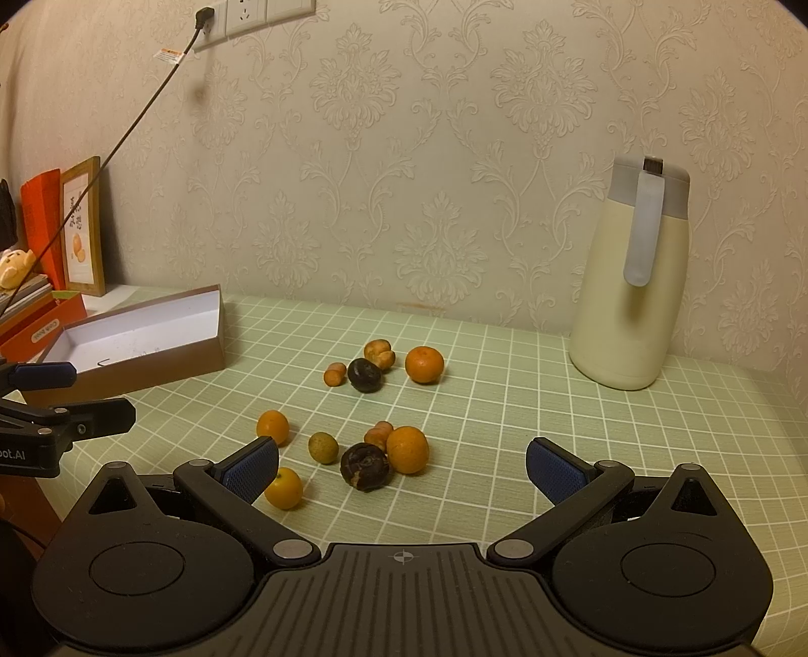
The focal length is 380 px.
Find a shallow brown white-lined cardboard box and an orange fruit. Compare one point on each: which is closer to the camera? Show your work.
Shallow brown white-lined cardboard box: pixel (139, 336), depth: about 53.5 cm
Orange fruit: pixel (408, 448), depth: about 30.2 cm
Compare the depths: 30.2 < 53.5
Closer to the camera: orange fruit
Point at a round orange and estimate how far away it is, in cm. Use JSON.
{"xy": [273, 425], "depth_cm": 33.6}
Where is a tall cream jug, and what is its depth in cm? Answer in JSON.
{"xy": [635, 274], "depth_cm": 30.4}
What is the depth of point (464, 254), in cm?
54.0
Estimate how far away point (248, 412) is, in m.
0.387
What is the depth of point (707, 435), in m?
0.327
